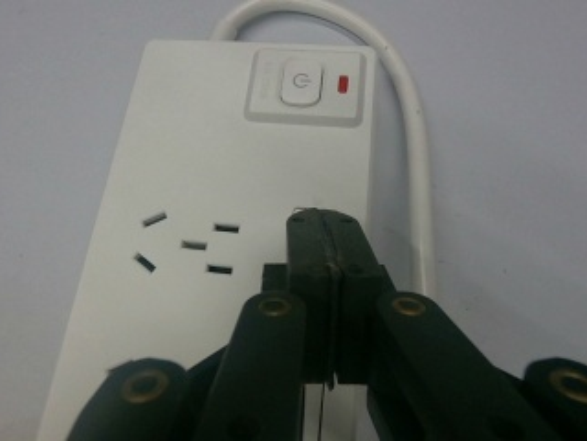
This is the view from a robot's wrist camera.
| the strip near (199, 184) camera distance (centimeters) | 12.7 |
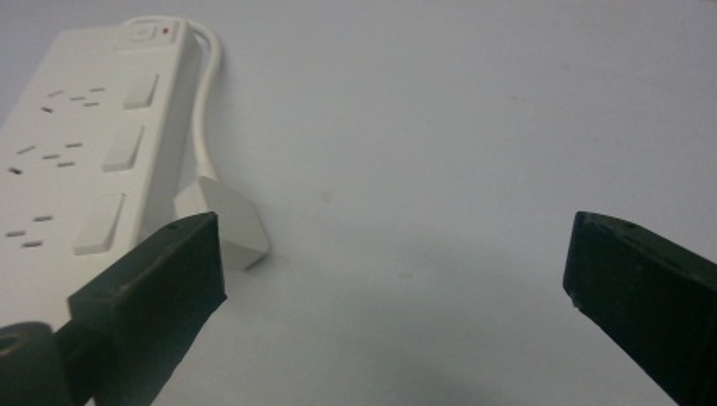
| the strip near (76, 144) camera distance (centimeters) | 18.7 |
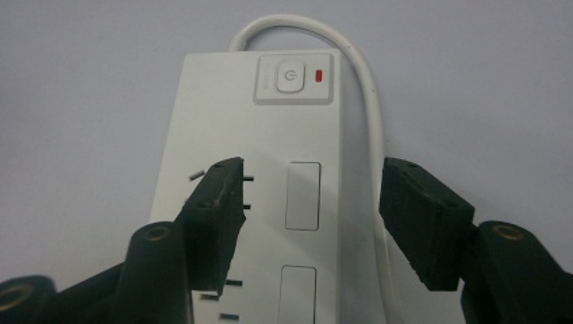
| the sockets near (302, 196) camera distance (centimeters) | 12.6 |
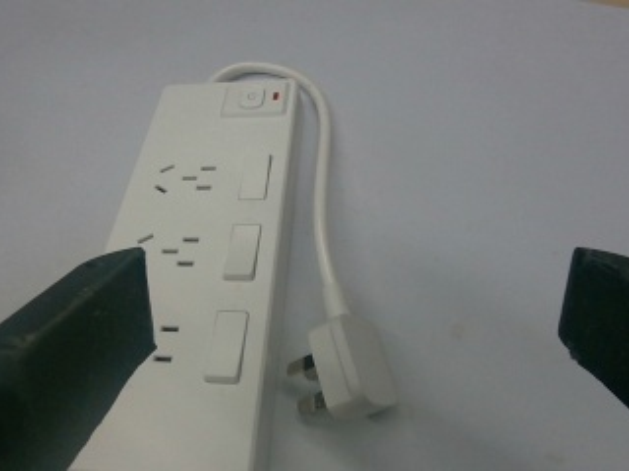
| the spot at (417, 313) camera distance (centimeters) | 19.9 |
